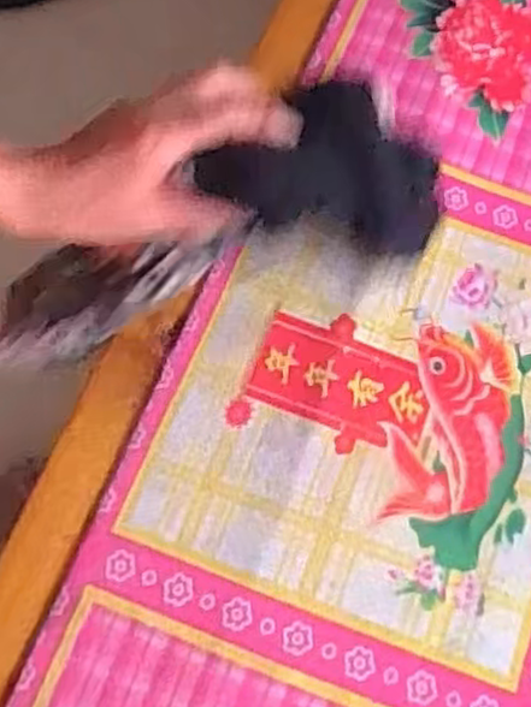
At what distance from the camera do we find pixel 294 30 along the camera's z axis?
535 millimetres

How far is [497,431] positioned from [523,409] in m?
0.019

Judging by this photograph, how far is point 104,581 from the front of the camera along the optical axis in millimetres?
488

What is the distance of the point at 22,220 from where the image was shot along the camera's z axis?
46.6 cm

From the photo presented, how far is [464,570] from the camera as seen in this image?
0.468 meters

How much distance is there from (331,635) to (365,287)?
0.598ft

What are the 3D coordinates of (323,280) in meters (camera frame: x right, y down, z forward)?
(0.035, -0.044, 0.500)

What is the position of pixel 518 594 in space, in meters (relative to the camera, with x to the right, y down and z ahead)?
(0.135, 0.124, 0.463)

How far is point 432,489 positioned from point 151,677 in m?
0.167

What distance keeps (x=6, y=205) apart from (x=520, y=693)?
363 millimetres

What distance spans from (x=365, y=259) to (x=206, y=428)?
13.0 centimetres

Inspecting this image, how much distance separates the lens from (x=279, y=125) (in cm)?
45.7

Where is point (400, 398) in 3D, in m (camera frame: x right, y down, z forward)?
(0.078, 0.024, 0.489)

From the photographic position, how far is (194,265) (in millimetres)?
502

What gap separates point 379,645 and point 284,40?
36.1cm

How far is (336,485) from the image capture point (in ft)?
1.582

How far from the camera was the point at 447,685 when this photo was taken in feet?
1.505

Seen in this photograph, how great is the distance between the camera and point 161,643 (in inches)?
18.84
